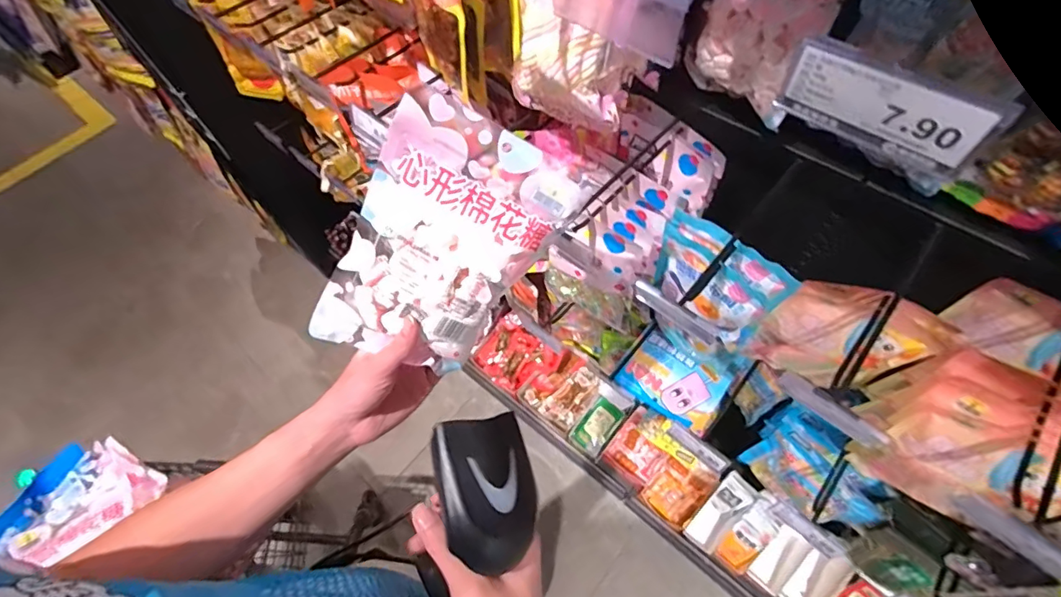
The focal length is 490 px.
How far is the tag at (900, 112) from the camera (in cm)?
24.8
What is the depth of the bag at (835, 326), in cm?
63.3
